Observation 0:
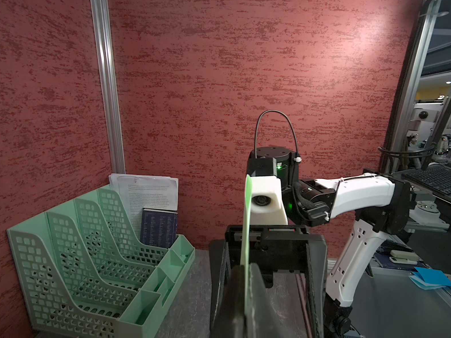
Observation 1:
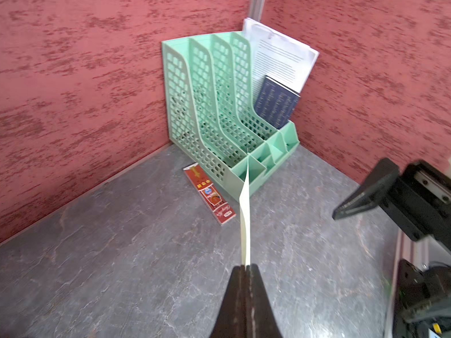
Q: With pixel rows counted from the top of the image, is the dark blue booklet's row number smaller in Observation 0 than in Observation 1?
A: no
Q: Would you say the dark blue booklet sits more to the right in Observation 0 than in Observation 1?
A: no
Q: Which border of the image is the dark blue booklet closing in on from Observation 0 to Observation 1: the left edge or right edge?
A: right edge
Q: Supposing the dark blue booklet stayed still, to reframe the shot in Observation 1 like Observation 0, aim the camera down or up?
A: up
